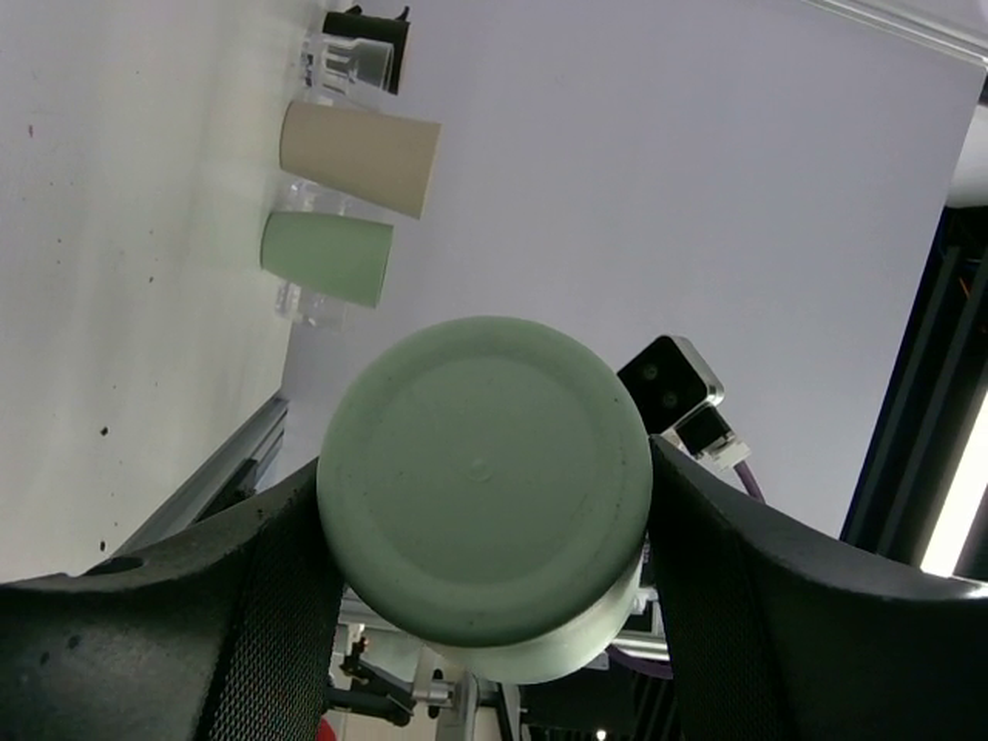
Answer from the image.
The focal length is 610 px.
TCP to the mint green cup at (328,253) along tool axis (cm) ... 32.9
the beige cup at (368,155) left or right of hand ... left
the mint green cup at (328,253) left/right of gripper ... left
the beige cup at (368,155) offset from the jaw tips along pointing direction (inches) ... 15.2
